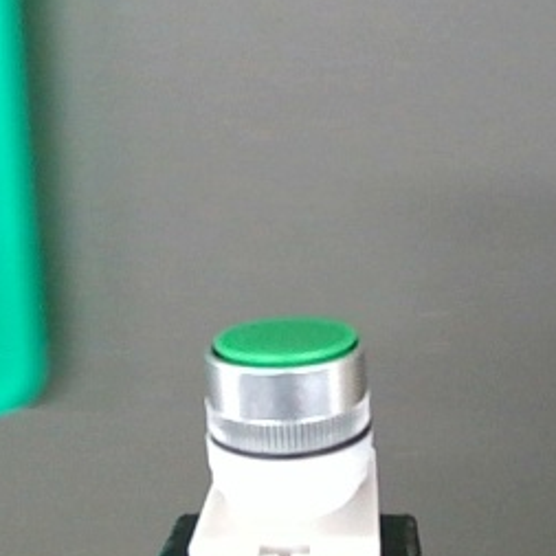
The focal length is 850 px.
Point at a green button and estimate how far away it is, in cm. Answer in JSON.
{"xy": [280, 341], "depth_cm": 14.5}
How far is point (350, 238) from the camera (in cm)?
44.6
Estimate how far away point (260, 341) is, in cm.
14.5
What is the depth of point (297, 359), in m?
0.138
